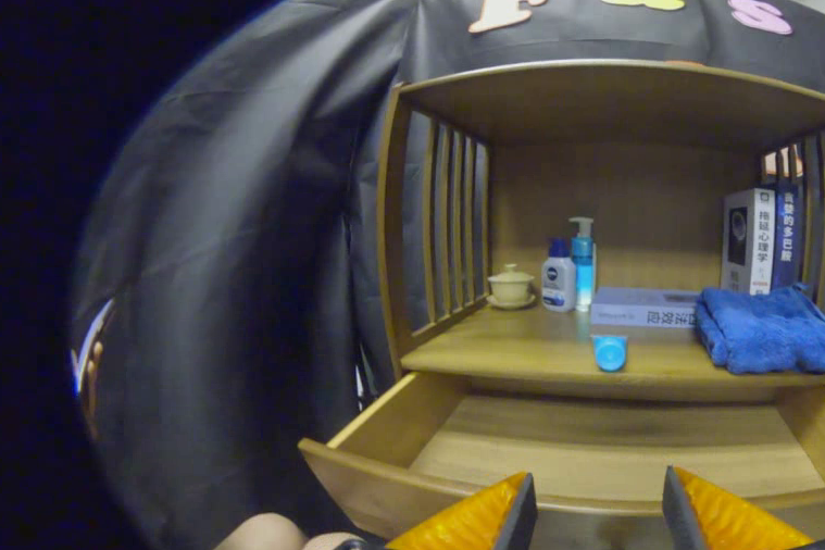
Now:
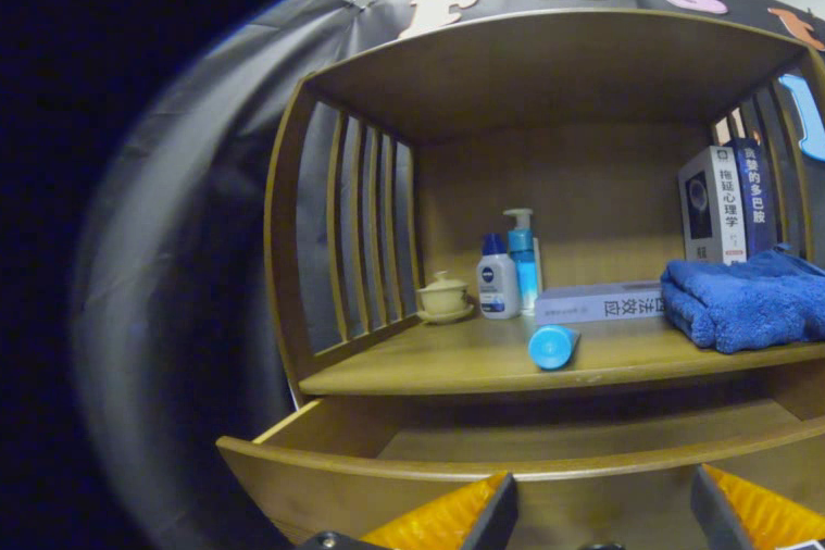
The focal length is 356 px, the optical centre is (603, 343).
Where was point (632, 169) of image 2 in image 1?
[686, 189]
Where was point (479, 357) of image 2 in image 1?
[542, 349]
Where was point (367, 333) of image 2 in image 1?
[448, 315]
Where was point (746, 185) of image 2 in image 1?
[780, 226]
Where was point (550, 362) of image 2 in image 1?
[607, 366]
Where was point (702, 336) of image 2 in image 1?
[718, 358]
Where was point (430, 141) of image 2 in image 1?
[504, 143]
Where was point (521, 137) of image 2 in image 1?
[590, 148]
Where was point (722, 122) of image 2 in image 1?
[771, 156]
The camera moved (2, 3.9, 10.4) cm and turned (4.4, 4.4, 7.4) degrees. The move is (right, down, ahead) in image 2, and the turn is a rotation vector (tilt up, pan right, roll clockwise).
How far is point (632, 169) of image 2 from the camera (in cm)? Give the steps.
Same point in image 1: (686, 189)
Lens distortion: too large to triangulate
Depth ≈ 54.9 cm
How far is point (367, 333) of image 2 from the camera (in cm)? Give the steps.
Same point in image 1: (448, 315)
Lens distortion: too large to triangulate
Depth ≈ 38.2 cm
